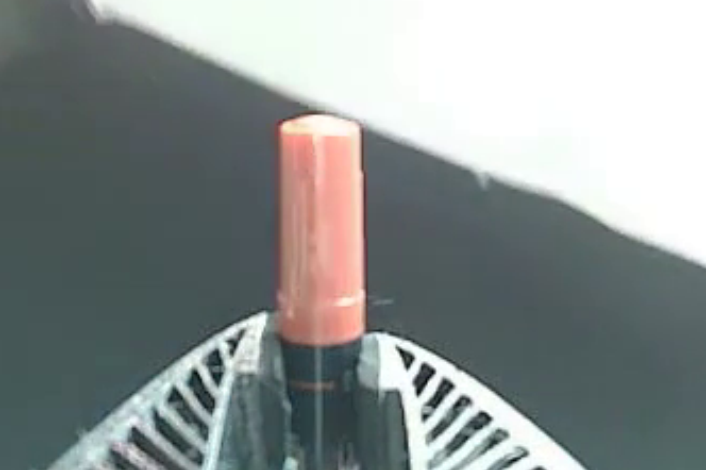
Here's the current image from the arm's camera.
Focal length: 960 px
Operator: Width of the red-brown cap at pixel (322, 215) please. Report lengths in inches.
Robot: 0.4 in
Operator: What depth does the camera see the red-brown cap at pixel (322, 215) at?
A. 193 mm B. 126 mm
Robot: B.
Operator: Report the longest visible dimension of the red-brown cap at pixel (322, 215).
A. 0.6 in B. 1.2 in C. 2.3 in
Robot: B.
